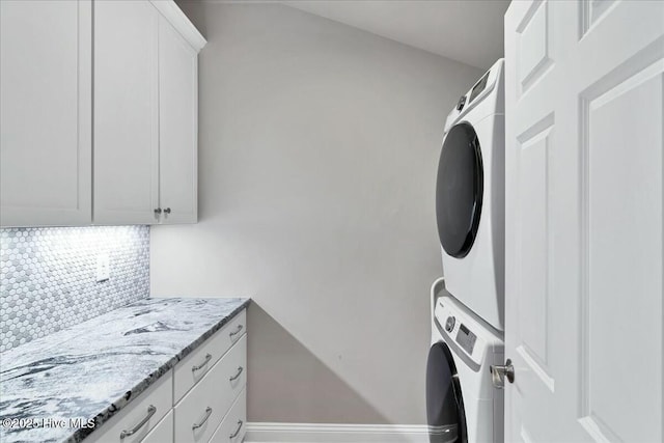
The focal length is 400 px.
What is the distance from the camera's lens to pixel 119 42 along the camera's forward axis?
5.03 ft

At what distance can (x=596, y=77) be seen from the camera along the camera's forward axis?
0.65 metres

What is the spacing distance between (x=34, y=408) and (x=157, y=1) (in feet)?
5.42

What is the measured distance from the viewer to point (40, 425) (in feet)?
2.95

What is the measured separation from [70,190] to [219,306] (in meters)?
1.09

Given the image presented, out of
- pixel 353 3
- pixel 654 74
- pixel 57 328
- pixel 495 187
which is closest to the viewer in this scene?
pixel 654 74

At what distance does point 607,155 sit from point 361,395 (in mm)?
2109

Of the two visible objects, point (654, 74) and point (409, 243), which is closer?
point (654, 74)

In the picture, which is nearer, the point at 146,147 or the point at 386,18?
the point at 146,147

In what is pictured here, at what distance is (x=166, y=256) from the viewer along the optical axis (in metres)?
2.41

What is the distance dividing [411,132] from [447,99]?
0.93 feet

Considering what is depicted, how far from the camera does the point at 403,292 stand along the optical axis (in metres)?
2.36

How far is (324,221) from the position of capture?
2373 millimetres

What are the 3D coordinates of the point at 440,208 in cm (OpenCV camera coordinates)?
(48, -6, 175)

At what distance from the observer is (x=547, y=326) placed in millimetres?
861

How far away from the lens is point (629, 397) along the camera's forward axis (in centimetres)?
56

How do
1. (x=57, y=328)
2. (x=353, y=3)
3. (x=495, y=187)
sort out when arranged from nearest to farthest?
1. (x=495, y=187)
2. (x=57, y=328)
3. (x=353, y=3)

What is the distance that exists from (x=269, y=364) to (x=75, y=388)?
141cm

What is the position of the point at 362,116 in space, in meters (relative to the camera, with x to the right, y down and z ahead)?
(0.18, -0.62, 2.36)

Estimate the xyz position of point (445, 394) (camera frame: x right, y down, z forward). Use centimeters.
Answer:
(43, 66, 151)

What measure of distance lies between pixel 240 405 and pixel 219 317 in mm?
646

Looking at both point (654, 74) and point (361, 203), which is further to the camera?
point (361, 203)

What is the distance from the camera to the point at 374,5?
2061 millimetres
